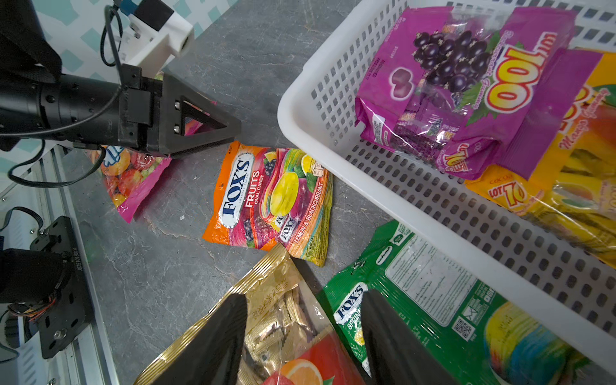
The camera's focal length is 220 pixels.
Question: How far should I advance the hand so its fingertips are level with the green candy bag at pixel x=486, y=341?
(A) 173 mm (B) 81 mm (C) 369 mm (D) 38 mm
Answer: D

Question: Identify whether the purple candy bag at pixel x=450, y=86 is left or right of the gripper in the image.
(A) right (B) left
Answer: A

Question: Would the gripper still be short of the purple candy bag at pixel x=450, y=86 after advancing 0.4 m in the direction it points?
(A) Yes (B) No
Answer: B

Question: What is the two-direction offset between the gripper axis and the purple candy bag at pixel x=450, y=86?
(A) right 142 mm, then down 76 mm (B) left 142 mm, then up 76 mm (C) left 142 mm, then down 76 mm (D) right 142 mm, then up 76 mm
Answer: D

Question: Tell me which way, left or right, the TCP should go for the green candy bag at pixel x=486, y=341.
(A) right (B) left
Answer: A

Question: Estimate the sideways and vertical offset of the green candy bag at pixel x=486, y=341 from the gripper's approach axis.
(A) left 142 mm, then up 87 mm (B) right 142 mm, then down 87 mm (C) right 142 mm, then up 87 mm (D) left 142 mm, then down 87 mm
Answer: B

